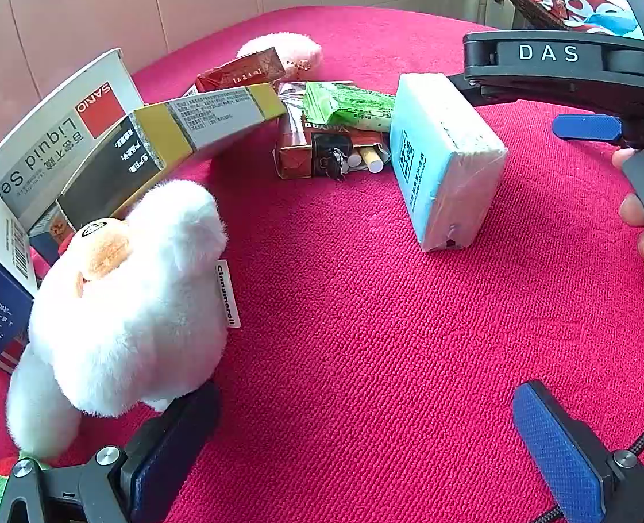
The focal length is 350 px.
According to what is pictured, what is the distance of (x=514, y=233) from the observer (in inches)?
5.56

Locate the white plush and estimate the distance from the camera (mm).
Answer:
(130,303), 72 mm

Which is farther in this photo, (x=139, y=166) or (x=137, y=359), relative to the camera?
(x=139, y=166)

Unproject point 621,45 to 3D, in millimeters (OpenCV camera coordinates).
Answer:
(84, -68, 61)

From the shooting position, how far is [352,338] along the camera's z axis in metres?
0.118

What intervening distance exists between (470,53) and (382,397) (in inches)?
4.54

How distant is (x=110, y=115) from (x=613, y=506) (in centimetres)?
22.2

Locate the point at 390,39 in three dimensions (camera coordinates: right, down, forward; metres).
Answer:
(0.070, -0.256, 0.342)

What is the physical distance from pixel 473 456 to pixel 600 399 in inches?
2.15

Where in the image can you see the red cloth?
(371, 372)

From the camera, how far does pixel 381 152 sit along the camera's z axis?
0.167 meters

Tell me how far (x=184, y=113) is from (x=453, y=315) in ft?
0.380

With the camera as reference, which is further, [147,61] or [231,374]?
[147,61]

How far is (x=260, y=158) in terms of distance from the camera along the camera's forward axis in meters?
0.188

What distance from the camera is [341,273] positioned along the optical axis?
136 millimetres

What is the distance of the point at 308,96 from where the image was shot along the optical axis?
176 millimetres

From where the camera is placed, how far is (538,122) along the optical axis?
0.208 metres

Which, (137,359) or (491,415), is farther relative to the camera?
(491,415)

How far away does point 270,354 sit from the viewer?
11.7 cm
